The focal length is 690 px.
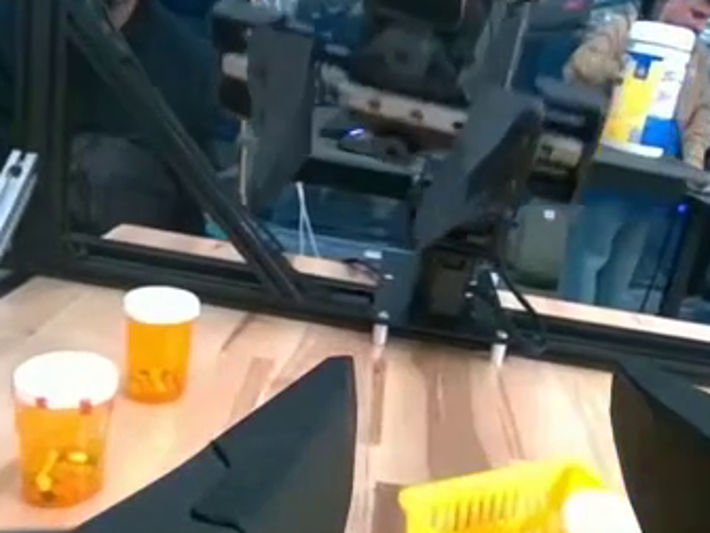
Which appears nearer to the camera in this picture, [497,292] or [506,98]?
[506,98]

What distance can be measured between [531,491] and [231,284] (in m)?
0.366

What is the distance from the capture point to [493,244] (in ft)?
1.983

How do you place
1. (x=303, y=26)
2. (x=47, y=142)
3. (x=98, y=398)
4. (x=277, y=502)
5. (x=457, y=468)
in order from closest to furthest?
1. (x=277, y=502)
2. (x=303, y=26)
3. (x=98, y=398)
4. (x=457, y=468)
5. (x=47, y=142)

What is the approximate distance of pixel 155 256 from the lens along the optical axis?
0.666 metres

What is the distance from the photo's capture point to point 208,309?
618 mm

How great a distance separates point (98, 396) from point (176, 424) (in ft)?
0.343

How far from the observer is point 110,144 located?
0.629 meters

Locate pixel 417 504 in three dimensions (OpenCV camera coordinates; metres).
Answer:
(0.029, 0.107, 0.307)

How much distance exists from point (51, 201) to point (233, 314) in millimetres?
180

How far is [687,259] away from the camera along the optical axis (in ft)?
8.450

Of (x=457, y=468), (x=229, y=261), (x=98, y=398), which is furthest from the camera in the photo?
(x=229, y=261)

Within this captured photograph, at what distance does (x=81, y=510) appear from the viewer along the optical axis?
1.184 ft

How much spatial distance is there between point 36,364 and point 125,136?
12.21 inches

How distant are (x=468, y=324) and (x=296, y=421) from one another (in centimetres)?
54.9

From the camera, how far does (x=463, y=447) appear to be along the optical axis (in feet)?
1.507

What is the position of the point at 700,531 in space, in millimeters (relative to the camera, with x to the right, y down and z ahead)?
(40, 30, 74)

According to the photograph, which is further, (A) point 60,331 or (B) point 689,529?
(A) point 60,331

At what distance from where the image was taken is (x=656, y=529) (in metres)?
0.085

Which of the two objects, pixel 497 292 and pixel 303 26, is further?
pixel 497 292

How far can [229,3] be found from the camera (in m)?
0.315

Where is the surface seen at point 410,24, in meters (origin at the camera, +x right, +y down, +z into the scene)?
(0.025, -0.106, 0.300)

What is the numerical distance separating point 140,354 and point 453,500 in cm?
23.2
